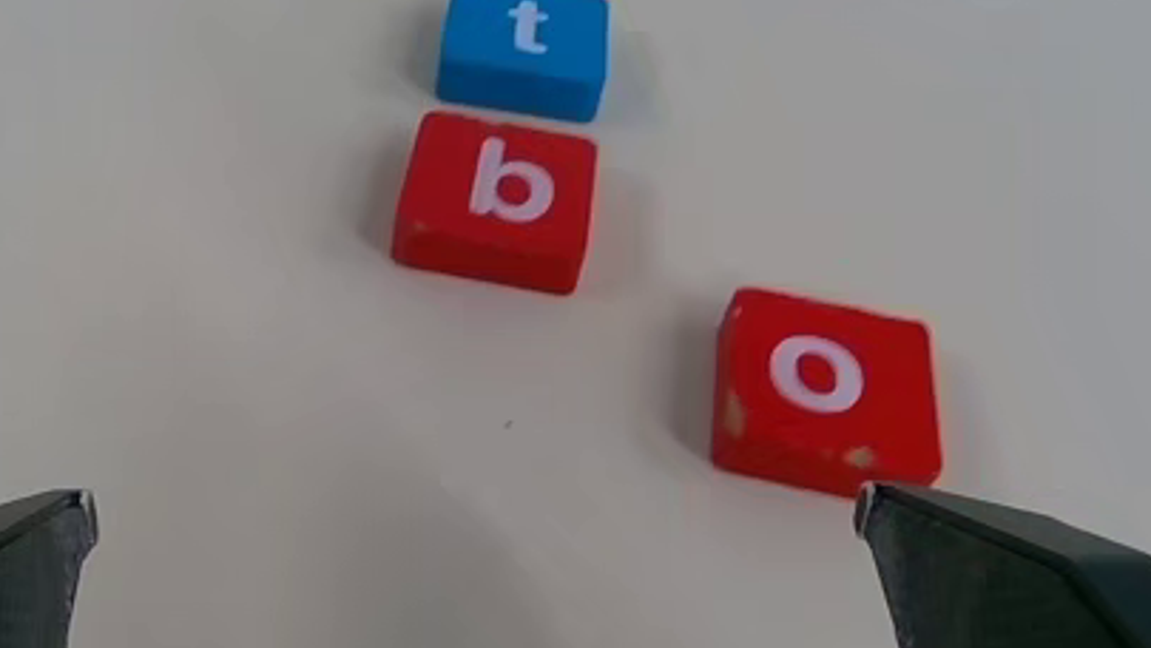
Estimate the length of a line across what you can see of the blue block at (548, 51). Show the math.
Actual span ≈ 3.0 cm
Edge pixels: (445, 35), (605, 60)
Span in the image = √((605 − 445)² + (60 − 35)²) = 162 px
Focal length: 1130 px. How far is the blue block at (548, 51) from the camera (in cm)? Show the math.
Depth = focal length × actual span / span in the image = 1130 × 3.0 / 162 = 20.9 cm
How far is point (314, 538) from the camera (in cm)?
15.4
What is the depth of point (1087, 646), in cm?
7.1
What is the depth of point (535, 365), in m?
0.177
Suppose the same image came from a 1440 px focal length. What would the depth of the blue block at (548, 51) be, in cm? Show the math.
Depth = focal length × actual span / span in the image = 1440 × 3.0 / 162 = 26.7 cm
